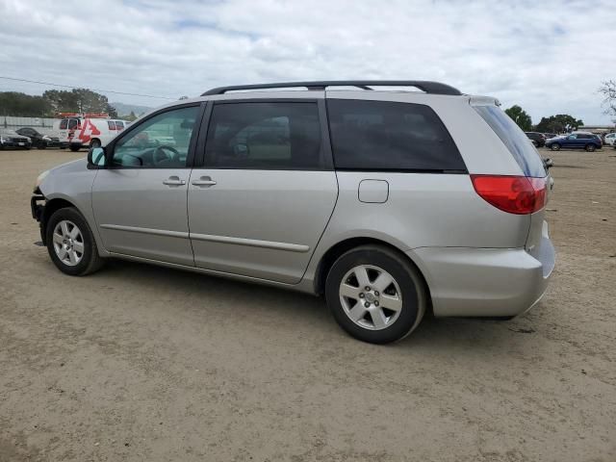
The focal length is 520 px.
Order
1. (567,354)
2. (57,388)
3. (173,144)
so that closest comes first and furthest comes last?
(57,388)
(567,354)
(173,144)

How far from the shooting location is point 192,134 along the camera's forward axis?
167 inches

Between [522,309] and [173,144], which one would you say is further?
[173,144]

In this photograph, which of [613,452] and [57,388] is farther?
[57,388]

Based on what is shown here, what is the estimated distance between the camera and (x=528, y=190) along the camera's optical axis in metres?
3.14

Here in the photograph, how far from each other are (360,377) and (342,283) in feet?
2.29

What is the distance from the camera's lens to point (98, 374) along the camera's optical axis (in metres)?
3.12

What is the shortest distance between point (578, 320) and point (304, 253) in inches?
88.9

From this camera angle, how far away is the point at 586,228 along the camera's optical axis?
313 inches

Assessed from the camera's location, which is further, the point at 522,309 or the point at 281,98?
the point at 281,98

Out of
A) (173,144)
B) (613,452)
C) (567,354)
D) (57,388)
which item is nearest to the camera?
(613,452)

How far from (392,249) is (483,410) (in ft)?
3.69

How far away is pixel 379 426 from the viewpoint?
8.73 feet

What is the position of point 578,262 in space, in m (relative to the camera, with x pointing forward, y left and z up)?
(5.83, -3.03, -0.35)

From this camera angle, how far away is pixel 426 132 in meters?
3.38

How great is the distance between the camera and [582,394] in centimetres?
301

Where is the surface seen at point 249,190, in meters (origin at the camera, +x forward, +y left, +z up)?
(3.85, 0.43, 0.30)

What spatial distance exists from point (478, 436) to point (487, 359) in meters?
0.95

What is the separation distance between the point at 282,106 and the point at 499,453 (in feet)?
8.80

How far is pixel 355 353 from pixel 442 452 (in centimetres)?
109

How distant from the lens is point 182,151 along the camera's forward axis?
4270 mm

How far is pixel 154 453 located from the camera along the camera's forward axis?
7.96ft

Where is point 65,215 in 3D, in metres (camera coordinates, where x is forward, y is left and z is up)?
(4.95, 2.30, 0.15)
